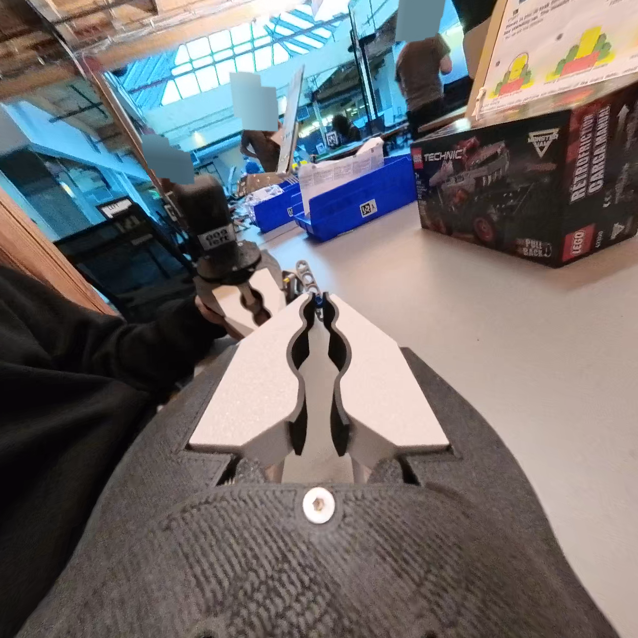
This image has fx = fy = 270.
I want to know how far pixel 35,43 is from the camera.
A. 292.1 inches
B. 136.9 inches
C. 64.2 inches
B. 136.9 inches
I want to know how far pixel 76,163 is from the camera.
A. 193.8 inches
B. 79.1 inches
C. 123.8 inches
D. 50.6 inches
A. 193.8 inches
I want to know how far pixel 406,240 is from the camera.
A. 9.3 inches
B. 38.1 inches
C. 18.8 inches
C. 18.8 inches
I want to know how far pixel 249,404 is from the camera.
A. 1.8 inches
B. 2.9 inches
B. 2.9 inches
I want to know how far pixel 44,345 is from the camera.
A. 8.8 inches
B. 28.9 inches
C. 19.4 inches
D. 13.1 inches
D. 13.1 inches
I want to know how far pixel 626,529 is from the camera.
A. 4.7 inches
B. 2.2 inches
A. 4.7 inches
Tell me the distance from the viewpoint to pixel 17,400.
A. 9.6 inches
B. 2.2 inches
C. 4.6 inches
A. 9.6 inches
In the actual world, pixel 249,404 is how far from pixel 35,43?
A. 130.1 inches
B. 242.9 inches
B. 242.9 inches
